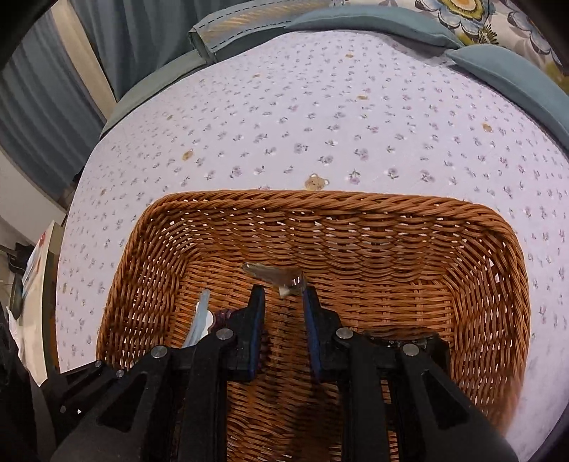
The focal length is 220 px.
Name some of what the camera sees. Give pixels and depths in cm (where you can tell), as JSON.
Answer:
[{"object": "silver metal clip", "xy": [276, 275], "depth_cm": 16.2}, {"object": "dark watch", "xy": [398, 336]}]

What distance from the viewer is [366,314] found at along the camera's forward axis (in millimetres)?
134

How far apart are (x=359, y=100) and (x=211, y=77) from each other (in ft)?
1.55

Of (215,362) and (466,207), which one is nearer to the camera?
(215,362)

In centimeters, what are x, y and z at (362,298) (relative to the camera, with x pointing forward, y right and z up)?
(14.0, 5.5, -4.3)

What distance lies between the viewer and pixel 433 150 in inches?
7.83

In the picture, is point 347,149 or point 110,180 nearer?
point 347,149

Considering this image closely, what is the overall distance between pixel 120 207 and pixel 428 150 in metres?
0.44

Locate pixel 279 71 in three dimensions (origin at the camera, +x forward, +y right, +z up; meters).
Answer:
(0.384, -0.009, 0.369)

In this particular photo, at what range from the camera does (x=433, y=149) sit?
0.655 ft

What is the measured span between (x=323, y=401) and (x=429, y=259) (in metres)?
0.12

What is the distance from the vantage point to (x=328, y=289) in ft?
0.49

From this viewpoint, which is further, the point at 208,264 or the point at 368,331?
the point at 208,264

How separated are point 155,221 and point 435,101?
0.43m

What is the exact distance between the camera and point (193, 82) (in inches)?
20.19

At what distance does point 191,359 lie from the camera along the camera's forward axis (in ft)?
0.22

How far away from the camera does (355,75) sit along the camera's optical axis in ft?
1.04

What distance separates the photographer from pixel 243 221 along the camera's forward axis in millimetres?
150
